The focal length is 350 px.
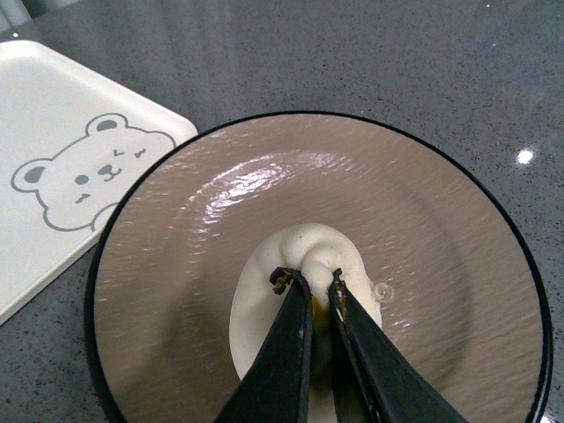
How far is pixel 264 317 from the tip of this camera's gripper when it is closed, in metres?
0.016

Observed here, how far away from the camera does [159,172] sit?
209 mm

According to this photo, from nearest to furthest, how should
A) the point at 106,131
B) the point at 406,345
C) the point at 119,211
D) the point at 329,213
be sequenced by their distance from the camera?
the point at 406,345 < the point at 119,211 < the point at 329,213 < the point at 106,131

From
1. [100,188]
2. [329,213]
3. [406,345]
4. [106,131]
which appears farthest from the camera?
[106,131]

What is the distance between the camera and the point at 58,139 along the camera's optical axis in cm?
29.8

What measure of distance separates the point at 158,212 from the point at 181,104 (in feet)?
0.561

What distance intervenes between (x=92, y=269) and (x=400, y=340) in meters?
0.153

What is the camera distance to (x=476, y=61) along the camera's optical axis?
1.232ft

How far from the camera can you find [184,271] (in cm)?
19.3

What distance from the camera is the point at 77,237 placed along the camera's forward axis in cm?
23.7

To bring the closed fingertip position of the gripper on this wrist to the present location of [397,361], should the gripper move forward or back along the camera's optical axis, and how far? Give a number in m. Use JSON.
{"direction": "back", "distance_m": 0.033}

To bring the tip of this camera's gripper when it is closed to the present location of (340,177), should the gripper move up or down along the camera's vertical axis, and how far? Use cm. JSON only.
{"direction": "up", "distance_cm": 4.7}

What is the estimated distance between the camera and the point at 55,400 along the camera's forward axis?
0.178 meters

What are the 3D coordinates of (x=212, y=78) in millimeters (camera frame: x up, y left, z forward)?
(141, 70, 358)

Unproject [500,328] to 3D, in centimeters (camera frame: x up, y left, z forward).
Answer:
(-5.0, -9.7, 15.5)

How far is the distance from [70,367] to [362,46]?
15.68 inches

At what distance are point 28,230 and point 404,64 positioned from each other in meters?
0.372

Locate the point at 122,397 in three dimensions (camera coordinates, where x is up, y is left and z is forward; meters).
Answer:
(-0.071, 0.063, 0.137)

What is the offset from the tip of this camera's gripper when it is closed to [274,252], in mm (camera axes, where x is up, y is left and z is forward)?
(10, 11, 6)

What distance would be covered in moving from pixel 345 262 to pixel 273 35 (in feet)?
1.264

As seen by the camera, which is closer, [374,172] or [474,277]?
[474,277]

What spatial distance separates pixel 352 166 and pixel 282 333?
17.1 centimetres

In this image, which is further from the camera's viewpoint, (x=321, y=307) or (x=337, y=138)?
(x=337, y=138)

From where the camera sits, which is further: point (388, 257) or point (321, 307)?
point (388, 257)

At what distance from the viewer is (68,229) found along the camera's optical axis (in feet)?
0.790

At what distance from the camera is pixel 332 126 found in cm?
23.6

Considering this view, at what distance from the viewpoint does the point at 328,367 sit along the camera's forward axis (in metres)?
0.083
